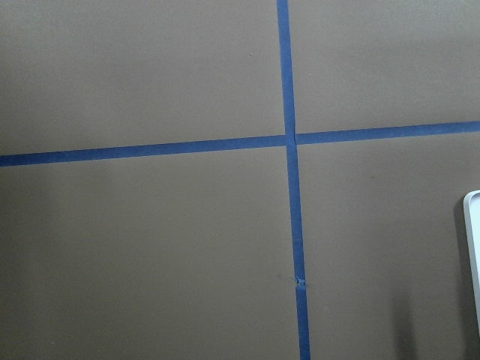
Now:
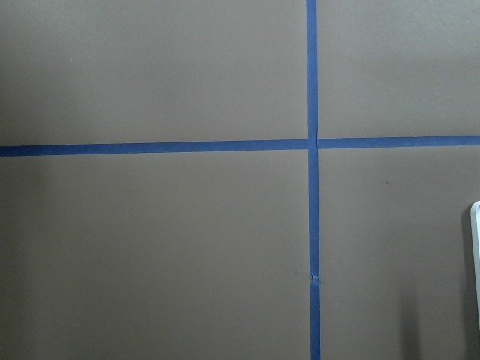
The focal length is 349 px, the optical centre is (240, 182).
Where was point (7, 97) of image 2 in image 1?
out of view
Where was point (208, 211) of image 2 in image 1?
[182, 217]
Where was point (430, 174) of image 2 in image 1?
[418, 165]
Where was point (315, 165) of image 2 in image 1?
[294, 162]
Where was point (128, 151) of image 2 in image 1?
[94, 158]
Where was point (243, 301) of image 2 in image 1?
[225, 311]
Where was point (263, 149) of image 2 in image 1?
[238, 148]
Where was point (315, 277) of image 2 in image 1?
[300, 281]
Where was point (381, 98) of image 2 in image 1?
[361, 87]
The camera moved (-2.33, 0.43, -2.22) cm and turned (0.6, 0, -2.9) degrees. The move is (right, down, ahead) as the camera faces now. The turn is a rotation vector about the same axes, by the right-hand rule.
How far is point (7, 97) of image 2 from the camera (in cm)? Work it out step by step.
Same point in image 1: out of view, so can't triangulate
Depth by eye ≈ 33.5 cm
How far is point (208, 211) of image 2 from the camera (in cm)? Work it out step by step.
Same point in image 1: (182, 217)
Lens distortion: small
Corrected for the turn = (182, 217) rotated by (-0.6, 0, 2.9) degrees = (180, 218)
Disparity in x = 180 - 208 = -28 px
Pixels from centre = 180 - 240 = -60 px
Depth = (focal length · move right - pixels from centre · move ahead) / disparity = (349 · (-2.33) - (-60) · (-2.22)) / (-28) = (-813.17 - 133.2) / (-28) = -946.37 / (-28) = 33.8 cm
